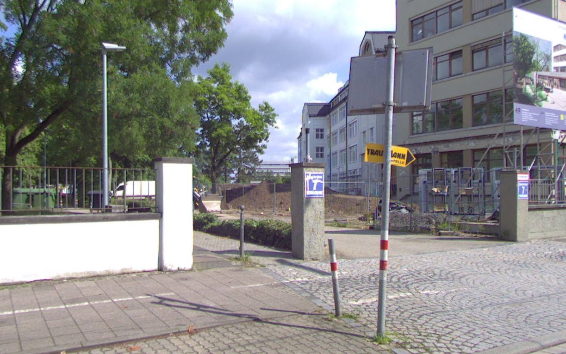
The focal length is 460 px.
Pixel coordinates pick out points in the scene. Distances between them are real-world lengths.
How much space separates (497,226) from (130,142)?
1515 centimetres

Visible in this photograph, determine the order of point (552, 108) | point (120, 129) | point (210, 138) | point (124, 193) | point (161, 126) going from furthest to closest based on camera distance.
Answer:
point (210, 138), point (120, 129), point (552, 108), point (161, 126), point (124, 193)

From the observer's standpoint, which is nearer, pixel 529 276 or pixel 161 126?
pixel 529 276

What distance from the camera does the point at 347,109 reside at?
5514 mm

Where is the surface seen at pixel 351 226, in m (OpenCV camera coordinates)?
(2.70, 1.93, 18.80)

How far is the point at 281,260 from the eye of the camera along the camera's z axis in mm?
9213

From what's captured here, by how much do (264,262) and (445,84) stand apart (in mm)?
34884

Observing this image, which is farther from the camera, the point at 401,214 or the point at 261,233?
the point at 401,214

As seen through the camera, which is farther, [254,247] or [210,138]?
[210,138]

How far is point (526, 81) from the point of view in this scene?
15.3 meters

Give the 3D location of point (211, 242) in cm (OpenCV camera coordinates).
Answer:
(-181, 158, 1135)

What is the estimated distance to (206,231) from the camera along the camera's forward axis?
47.4ft

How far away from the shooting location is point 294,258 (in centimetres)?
930

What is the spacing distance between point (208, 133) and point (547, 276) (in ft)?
100

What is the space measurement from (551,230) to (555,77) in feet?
16.2

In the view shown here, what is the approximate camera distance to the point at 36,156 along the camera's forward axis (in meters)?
50.6

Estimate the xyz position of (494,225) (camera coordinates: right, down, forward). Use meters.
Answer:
(6.67, 1.51, 15.56)

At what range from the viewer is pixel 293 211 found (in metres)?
9.74

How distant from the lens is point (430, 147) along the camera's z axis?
4097 centimetres

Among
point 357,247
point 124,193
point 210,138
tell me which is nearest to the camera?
point 124,193

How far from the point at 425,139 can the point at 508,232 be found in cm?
2835

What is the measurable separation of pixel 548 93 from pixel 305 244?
1101 centimetres

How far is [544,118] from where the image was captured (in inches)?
623
